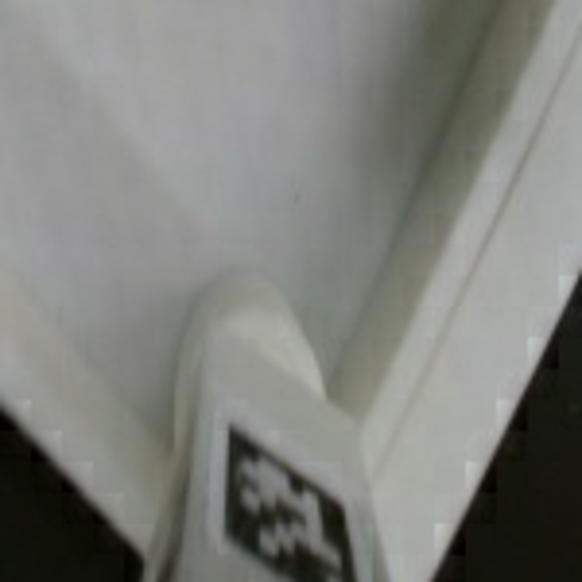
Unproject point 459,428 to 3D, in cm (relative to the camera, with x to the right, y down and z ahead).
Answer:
(3.8, 1.7, 13.7)

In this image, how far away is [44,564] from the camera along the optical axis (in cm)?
15.2

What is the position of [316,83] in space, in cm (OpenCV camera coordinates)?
(0.6, -2.8, 14.8)

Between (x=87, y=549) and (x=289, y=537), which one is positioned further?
(x=87, y=549)

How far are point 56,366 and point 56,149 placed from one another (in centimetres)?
2.8

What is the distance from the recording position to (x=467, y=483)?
0.454 feet

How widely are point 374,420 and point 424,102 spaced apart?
48 mm

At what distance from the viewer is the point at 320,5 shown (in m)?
0.15

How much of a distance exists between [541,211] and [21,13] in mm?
115

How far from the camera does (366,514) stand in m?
0.10

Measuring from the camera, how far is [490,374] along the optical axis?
13.7cm

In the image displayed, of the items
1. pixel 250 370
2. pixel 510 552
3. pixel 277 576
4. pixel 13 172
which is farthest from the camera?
pixel 510 552

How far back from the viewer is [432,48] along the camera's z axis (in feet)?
0.50

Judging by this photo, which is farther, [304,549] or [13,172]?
[13,172]

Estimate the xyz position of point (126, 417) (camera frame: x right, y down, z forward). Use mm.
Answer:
(-39, 17, 145)

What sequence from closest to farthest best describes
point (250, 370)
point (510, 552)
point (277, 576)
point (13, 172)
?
point (277, 576), point (250, 370), point (13, 172), point (510, 552)

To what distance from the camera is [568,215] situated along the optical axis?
0.14 metres

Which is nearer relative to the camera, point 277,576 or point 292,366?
point 277,576

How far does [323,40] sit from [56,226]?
0.220 feet

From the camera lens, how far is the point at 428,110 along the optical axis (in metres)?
0.15

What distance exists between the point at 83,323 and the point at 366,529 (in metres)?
0.08

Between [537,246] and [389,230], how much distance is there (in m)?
0.04

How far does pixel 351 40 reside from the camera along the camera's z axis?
5.84 inches
